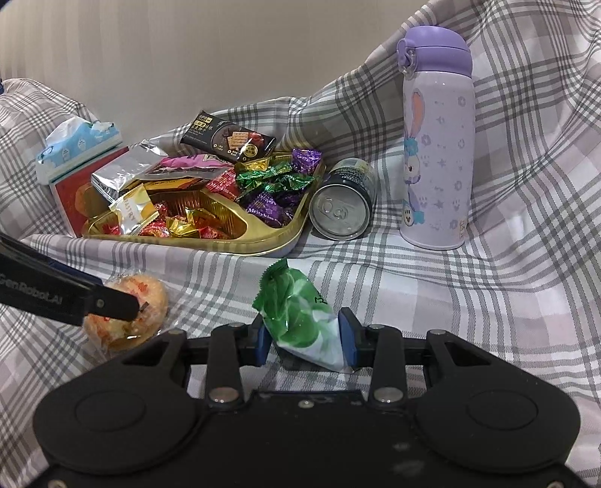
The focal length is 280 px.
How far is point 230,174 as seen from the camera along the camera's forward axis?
0.918 feet

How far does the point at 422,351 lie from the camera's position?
0.276 ft

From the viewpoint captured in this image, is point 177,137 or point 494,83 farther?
point 177,137

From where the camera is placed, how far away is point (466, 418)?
1.71 inches

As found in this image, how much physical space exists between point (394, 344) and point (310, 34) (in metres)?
0.369

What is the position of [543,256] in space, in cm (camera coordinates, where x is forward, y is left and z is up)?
(15.8, -17.9, -0.8)

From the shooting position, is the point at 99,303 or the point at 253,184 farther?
the point at 253,184

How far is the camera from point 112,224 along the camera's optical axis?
27.5 centimetres

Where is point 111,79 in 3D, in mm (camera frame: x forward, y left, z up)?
(354, 367, 312)

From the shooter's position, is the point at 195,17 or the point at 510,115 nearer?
the point at 510,115

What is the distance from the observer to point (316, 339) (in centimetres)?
12.3

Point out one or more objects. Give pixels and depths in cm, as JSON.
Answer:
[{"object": "green snack packet", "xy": [297, 308], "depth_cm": 12.9}, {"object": "purple bottle", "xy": [438, 150], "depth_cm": 19.6}, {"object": "dark can", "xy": [344, 203], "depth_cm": 24.2}, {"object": "tray", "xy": [225, 246], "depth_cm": 21.4}]

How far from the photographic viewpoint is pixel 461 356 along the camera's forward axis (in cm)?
7.4

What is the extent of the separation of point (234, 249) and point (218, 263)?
1.7 cm

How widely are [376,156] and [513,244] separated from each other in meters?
0.185

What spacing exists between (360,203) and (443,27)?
0.689ft

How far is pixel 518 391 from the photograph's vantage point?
0.047 meters

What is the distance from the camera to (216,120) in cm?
36.2
